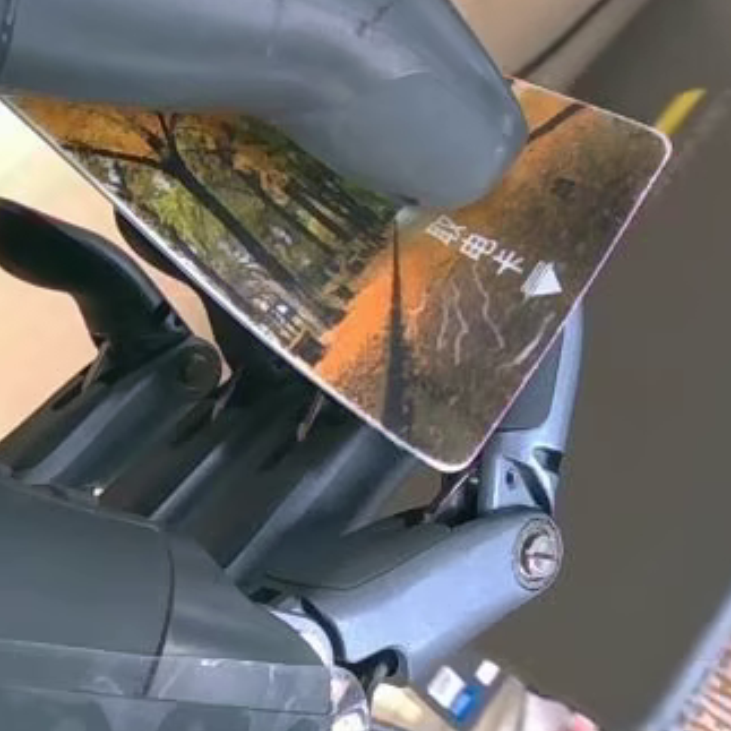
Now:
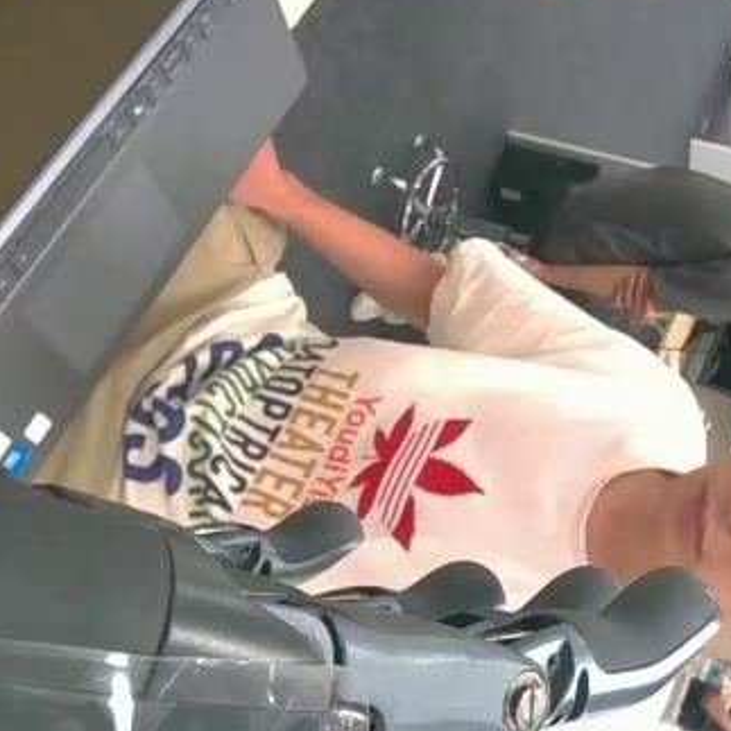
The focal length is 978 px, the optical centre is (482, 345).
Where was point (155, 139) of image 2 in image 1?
hidden
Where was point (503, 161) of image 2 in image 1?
out of view
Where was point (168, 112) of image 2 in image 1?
hidden
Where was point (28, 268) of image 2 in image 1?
hidden
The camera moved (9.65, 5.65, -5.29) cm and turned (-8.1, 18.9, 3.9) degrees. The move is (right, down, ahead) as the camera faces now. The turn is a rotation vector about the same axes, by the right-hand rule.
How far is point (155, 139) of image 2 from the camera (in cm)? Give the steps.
In image 1: hidden, so can't triangulate
Depth by eye ~ 63.0 cm
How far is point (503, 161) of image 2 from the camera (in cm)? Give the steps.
In image 1: out of view, so can't triangulate
Depth by eye ~ 300.6 cm
